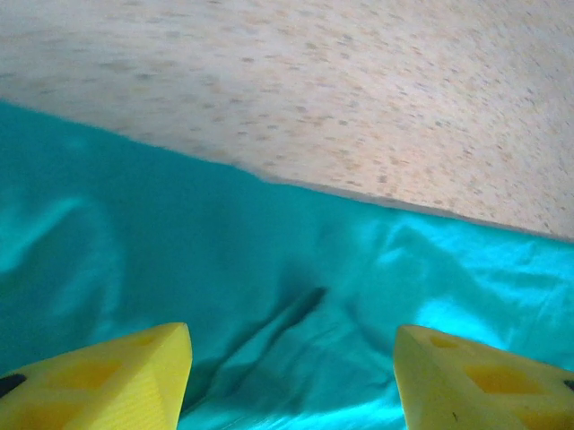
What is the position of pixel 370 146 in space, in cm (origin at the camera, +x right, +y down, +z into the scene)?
(4.7, -3.8, 19.7)

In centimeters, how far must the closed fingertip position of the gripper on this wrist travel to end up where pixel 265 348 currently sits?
4.8

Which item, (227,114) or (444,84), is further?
(444,84)

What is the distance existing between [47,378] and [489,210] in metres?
0.249

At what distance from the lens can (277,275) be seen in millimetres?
149

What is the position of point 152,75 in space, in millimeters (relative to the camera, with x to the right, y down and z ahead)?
(-59, -61, 151)

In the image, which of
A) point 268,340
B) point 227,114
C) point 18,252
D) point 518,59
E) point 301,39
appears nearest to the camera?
point 18,252

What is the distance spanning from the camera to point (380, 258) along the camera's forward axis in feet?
0.595

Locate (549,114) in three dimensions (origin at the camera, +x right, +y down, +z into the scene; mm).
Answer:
(211, -81, 277)

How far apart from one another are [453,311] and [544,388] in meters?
0.146

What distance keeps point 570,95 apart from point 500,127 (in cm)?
10.7

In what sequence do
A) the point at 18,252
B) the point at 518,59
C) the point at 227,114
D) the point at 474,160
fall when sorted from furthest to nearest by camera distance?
the point at 518,59
the point at 474,160
the point at 227,114
the point at 18,252

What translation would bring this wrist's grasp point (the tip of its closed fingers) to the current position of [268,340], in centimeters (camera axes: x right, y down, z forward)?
(-0.9, 1.6, 4.5)

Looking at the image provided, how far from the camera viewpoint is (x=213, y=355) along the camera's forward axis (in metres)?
0.129

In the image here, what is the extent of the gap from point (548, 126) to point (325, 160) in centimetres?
21.3

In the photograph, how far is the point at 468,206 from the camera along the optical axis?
0.225 meters

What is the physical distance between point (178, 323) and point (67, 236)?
0.151 ft

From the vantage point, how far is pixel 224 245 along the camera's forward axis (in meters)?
0.139

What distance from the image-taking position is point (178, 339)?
0.086 m

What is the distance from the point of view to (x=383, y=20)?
213mm

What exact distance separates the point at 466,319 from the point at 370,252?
0.077 meters

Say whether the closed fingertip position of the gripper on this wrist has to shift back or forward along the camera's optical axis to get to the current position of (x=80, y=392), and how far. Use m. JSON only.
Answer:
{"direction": "back", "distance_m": 0.032}

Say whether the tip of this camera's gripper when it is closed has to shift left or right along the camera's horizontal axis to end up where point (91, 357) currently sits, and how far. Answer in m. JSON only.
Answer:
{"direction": "left", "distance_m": 0.042}

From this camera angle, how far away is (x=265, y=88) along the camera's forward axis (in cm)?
17.4

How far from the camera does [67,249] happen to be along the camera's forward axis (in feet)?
0.334

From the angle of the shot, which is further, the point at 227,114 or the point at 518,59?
the point at 518,59

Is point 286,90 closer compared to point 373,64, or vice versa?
point 286,90
